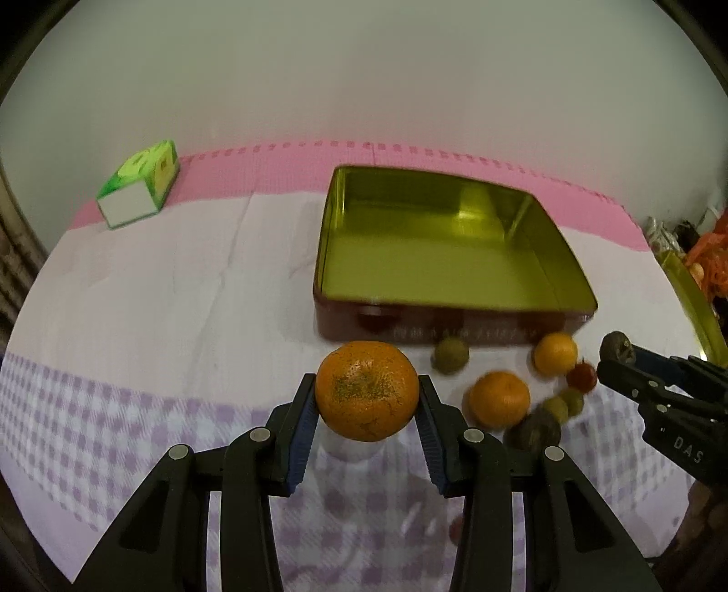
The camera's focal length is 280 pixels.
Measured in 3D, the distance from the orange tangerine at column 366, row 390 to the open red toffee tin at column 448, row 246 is 215mm.
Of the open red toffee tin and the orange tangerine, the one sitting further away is the open red toffee tin.
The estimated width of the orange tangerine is 40mm.
